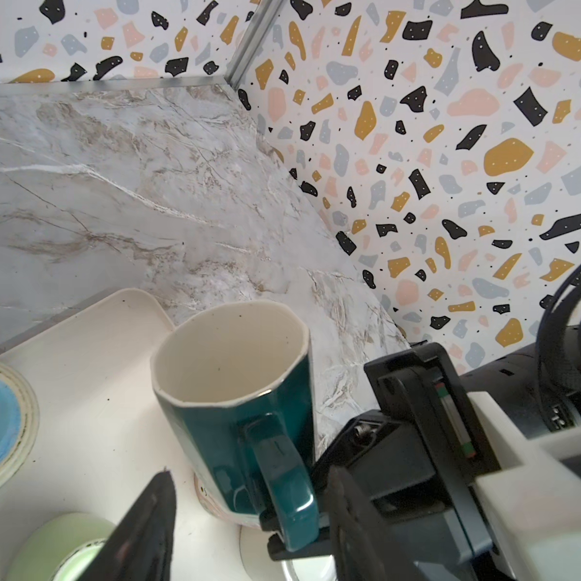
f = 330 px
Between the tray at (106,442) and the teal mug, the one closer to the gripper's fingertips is the teal mug.
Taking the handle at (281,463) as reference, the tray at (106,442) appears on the left side in the photo.
